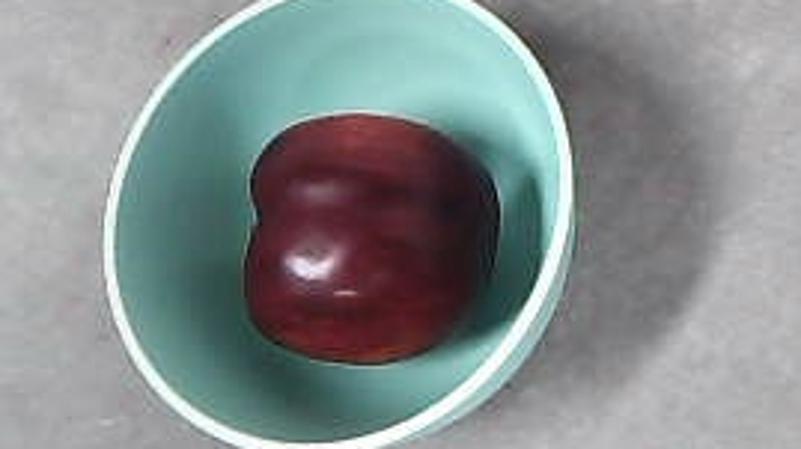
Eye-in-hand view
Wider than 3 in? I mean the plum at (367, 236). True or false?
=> false
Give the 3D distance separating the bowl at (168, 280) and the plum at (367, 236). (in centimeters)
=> Approximately 6.5 cm.
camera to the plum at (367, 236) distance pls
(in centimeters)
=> The depth is 31.2 cm.
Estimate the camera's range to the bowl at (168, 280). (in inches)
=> Roughly 13.7 in.
